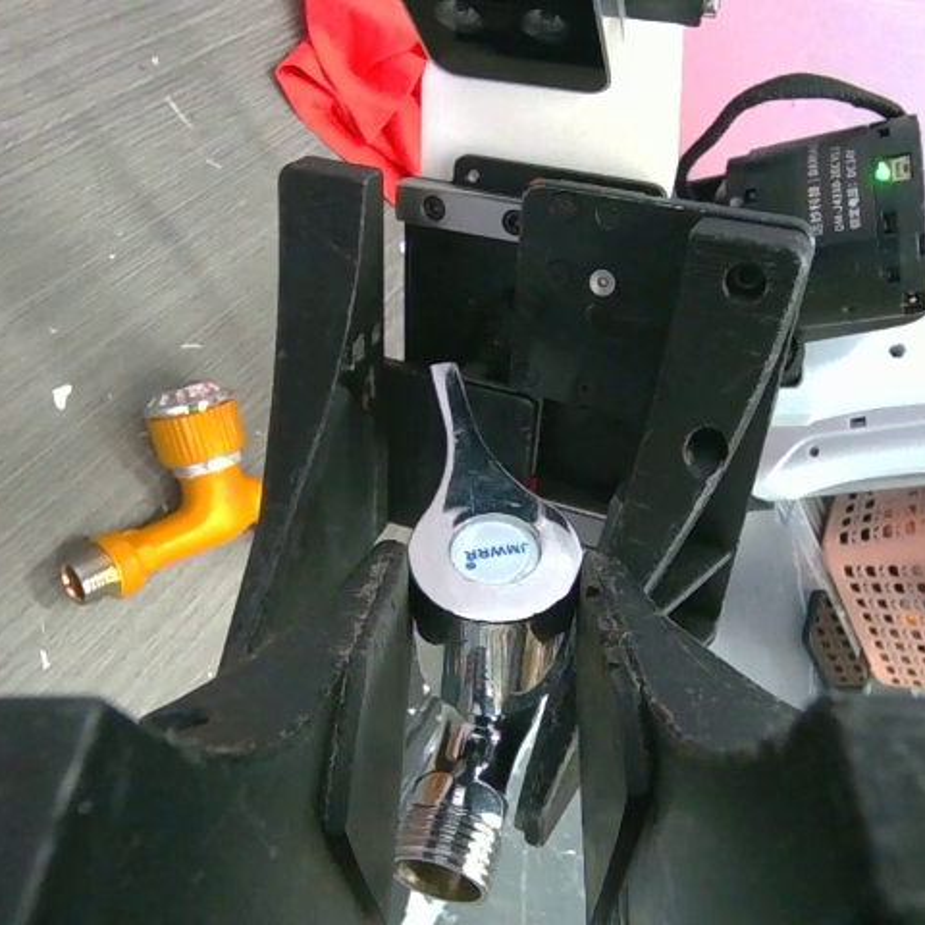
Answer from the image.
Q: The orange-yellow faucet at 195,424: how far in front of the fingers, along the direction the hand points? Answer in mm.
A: 154
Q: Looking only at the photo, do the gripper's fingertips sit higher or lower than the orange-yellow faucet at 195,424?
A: lower
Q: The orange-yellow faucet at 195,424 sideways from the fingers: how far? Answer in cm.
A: 12.4 left
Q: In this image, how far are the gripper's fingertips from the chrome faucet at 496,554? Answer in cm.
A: 1.3
